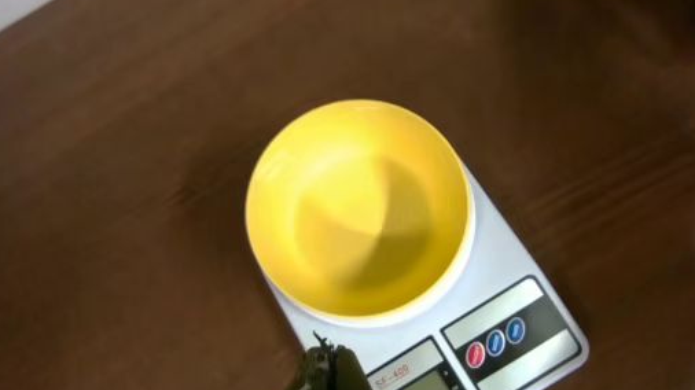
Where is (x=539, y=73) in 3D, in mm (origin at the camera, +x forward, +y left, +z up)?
(339, -143, 91)

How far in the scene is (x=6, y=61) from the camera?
402 millimetres

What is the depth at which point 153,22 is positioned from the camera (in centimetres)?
39.5

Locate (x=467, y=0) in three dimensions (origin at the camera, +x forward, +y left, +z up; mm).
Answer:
(364, -96, 155)

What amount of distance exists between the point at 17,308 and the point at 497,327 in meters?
0.356

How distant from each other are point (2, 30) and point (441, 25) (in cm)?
40.0

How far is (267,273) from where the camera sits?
0.232m

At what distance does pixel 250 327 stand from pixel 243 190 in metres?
0.103

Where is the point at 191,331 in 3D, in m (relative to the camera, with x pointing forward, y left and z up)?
(0.315, 0.113, -0.099)

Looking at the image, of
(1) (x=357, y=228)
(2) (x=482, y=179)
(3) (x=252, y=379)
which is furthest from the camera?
(2) (x=482, y=179)

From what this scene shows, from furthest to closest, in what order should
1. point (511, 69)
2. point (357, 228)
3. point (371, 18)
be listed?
1. point (371, 18)
2. point (511, 69)
3. point (357, 228)

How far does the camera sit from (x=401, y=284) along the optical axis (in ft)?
0.839

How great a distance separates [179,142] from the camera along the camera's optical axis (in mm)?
360

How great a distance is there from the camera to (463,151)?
1.080 ft

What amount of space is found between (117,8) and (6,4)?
0.095 meters

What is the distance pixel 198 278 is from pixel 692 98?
1.239 feet

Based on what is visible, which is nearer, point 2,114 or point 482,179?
point 482,179

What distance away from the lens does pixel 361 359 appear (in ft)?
0.901

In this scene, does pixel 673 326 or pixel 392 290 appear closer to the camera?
pixel 392 290

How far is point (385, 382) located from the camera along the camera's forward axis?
0.889ft

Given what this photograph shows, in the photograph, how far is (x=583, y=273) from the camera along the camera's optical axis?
296mm

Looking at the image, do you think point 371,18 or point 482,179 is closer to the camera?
point 482,179

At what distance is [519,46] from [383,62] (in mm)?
104
